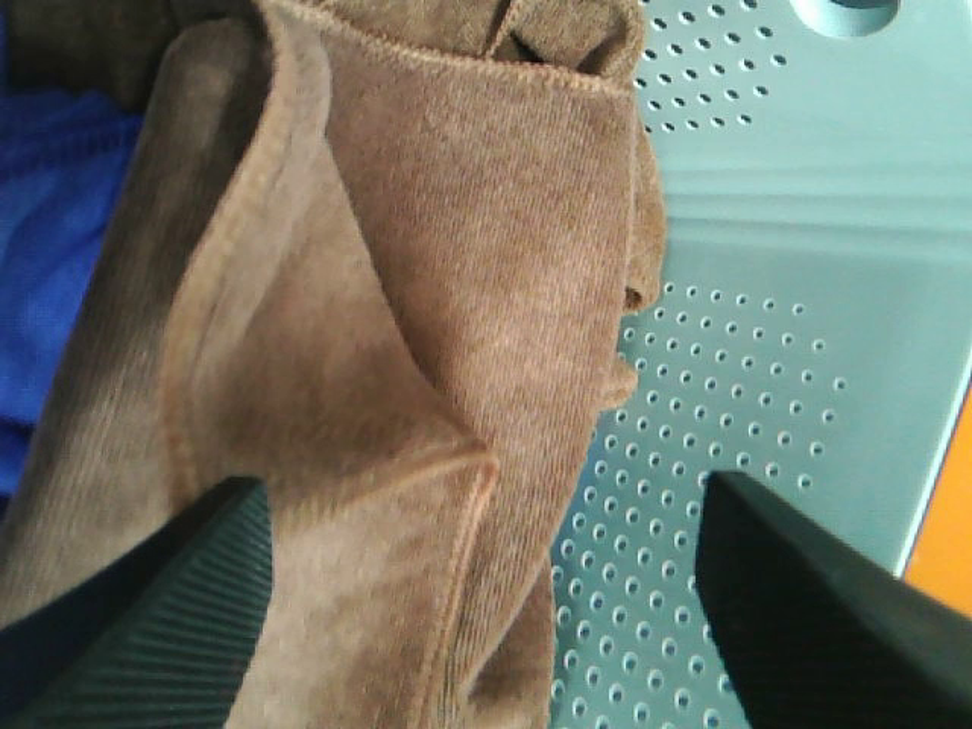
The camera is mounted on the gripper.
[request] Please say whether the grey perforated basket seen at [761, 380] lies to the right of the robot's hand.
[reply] Yes.
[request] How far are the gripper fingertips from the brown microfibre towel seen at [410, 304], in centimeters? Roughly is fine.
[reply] 11 cm.
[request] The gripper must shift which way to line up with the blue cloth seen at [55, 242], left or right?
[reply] Left.
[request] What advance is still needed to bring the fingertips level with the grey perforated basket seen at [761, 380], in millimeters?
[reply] 121 mm.
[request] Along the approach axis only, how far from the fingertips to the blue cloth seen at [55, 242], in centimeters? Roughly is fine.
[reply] 5 cm.
